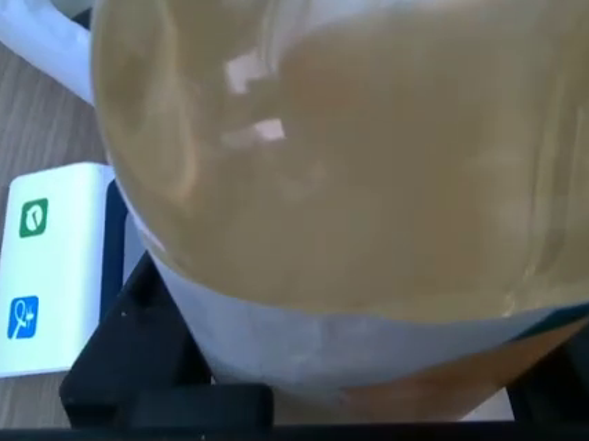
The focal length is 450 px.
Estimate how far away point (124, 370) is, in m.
0.071
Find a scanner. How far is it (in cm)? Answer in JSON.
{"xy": [54, 288], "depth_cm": 20.1}
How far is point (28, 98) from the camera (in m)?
0.255
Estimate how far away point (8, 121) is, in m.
0.241
